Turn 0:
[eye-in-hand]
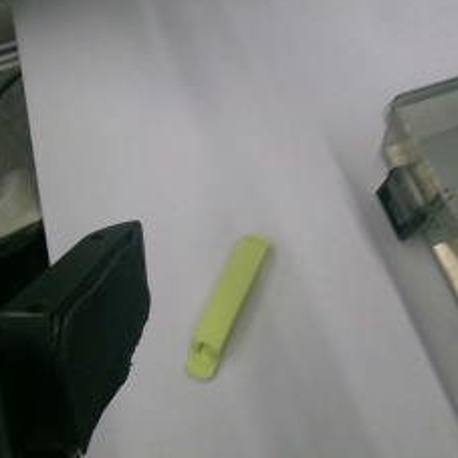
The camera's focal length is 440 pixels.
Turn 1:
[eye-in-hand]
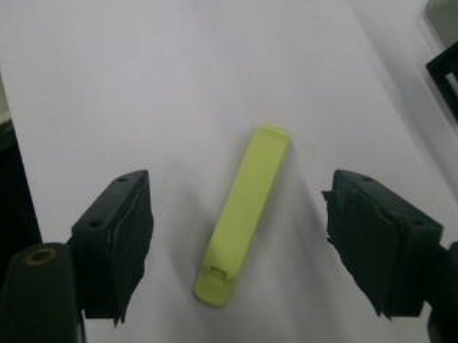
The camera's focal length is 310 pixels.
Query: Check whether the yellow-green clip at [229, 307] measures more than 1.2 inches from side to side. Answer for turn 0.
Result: no
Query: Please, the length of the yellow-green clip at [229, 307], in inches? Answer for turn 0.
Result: around 2.7 inches
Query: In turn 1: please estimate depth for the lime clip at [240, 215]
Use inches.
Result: About 4.3 inches from the camera.
